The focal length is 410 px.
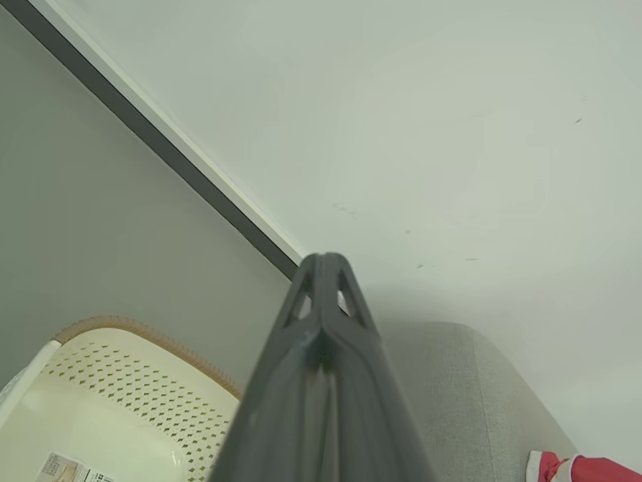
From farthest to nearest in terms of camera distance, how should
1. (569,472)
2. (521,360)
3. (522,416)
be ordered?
(521,360), (522,416), (569,472)

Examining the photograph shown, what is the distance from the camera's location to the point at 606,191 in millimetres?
660

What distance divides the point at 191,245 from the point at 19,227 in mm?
264

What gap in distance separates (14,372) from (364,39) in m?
0.598

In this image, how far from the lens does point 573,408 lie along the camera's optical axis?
1.056 metres

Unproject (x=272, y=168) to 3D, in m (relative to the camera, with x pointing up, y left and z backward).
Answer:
(0.126, 0.082, -0.719)

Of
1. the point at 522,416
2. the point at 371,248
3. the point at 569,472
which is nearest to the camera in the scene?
the point at 569,472

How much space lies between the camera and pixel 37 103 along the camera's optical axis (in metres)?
0.588

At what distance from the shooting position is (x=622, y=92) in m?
0.564

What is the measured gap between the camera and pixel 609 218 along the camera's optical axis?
69.0 centimetres

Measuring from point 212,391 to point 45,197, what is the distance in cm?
34.6

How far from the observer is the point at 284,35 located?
22.75 inches

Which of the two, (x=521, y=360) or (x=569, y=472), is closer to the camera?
(x=569, y=472)

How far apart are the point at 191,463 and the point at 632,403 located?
3.545 feet

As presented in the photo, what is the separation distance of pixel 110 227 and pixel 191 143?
200mm

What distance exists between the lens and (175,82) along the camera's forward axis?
2.113 feet

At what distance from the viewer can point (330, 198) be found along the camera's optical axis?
744 mm

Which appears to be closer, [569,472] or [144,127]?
[569,472]

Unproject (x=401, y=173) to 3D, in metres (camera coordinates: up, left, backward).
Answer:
(0.113, -0.137, -0.692)

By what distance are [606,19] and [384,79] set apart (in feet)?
0.943

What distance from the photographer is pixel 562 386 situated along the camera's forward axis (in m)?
1.002

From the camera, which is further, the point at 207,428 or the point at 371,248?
the point at 371,248

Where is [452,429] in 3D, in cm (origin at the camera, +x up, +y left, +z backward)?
(-27.9, -19.6, -59.4)
